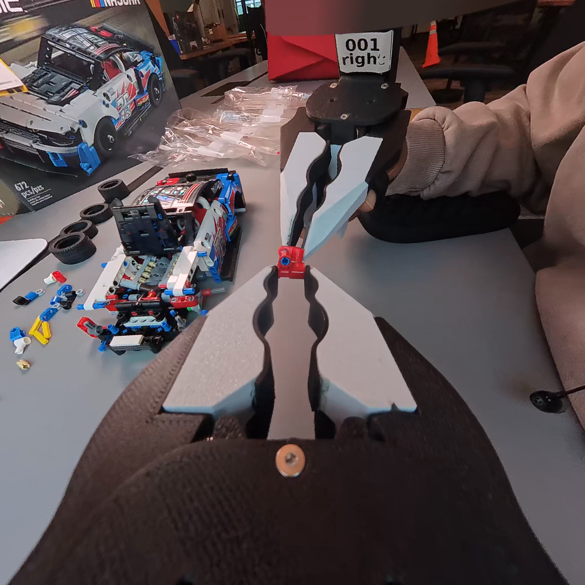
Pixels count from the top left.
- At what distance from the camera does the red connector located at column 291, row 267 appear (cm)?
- 14.3 centimetres
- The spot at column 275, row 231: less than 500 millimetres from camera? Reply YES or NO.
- YES
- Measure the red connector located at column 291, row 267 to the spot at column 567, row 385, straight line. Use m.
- 0.203 metres
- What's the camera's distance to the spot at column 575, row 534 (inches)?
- 4.9 inches
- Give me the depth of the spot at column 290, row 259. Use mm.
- 143 millimetres
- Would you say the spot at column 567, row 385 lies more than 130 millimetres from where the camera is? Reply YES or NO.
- YES
